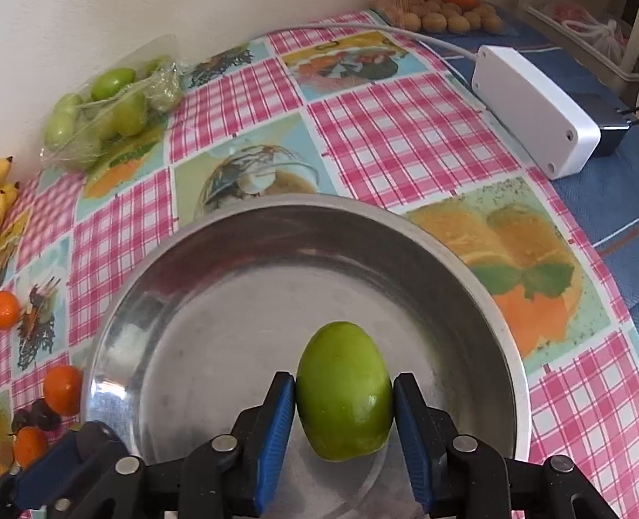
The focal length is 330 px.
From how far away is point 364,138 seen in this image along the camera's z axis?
0.228 metres

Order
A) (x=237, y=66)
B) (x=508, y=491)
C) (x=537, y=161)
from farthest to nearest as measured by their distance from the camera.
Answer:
(x=237, y=66) → (x=537, y=161) → (x=508, y=491)

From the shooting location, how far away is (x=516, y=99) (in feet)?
0.624

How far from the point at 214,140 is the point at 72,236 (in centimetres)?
16.9

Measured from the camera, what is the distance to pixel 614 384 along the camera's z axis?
11.9 centimetres

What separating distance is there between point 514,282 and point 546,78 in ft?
0.515

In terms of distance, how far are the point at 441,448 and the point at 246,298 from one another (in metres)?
0.141

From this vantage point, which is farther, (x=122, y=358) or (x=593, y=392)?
(x=122, y=358)

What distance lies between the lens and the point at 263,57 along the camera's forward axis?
321mm

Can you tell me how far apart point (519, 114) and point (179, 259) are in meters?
0.249

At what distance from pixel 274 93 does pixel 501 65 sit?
191mm

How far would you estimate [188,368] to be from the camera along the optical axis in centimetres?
17.8

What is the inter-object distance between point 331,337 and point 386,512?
0.315 ft

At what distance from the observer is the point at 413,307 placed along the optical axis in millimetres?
162

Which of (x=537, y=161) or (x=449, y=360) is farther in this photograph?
(x=537, y=161)

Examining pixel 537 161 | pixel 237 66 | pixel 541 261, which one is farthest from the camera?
pixel 237 66

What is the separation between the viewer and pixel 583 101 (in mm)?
175

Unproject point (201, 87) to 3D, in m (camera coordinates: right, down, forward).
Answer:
(-0.133, -0.196, 0.321)

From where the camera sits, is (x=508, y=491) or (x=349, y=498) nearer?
(x=508, y=491)

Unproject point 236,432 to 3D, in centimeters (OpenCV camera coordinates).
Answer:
(-2.4, 4.9, 8.4)

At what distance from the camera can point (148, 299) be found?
17.9 centimetres

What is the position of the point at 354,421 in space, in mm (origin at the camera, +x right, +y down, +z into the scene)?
(11, 54, 101)

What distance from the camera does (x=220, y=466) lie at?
66 millimetres
